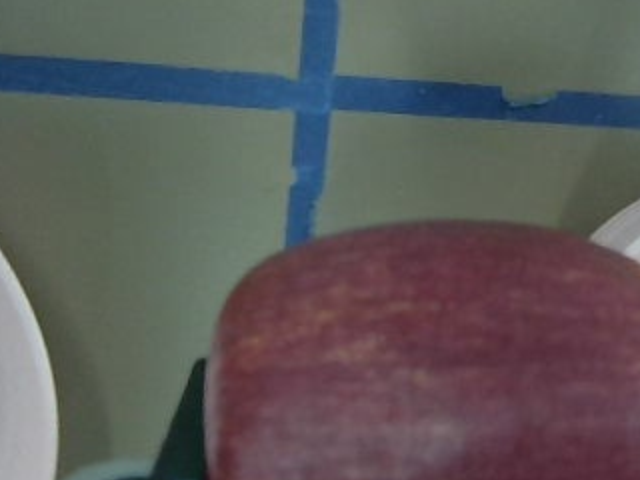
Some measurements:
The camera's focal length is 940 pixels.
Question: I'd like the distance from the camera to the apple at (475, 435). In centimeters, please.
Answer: 11.3cm.

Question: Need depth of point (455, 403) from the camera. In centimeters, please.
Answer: 11.4cm.

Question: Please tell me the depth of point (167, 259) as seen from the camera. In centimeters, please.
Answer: 26.9cm.

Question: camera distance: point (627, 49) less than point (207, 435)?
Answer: No.

